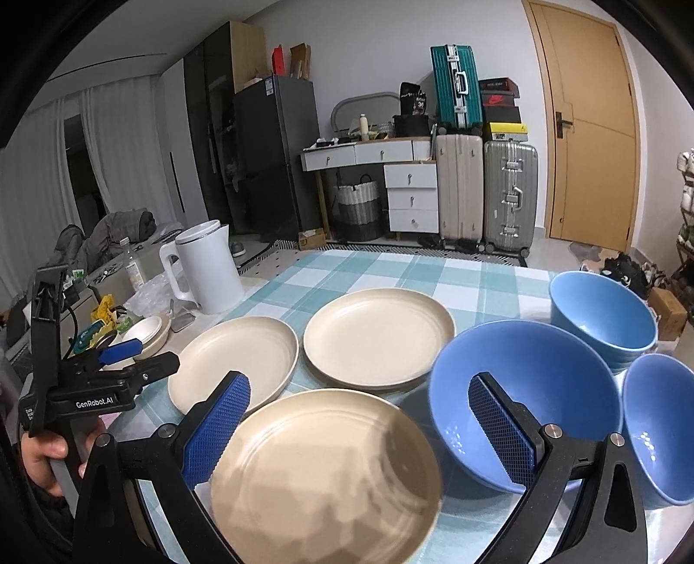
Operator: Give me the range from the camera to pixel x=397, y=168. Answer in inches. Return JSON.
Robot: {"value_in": 68.3}
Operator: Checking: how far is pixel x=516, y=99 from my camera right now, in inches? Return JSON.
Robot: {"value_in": 55.9}
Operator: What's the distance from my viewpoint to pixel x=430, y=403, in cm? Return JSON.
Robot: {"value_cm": 18.1}
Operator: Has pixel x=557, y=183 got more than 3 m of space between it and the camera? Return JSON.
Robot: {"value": false}
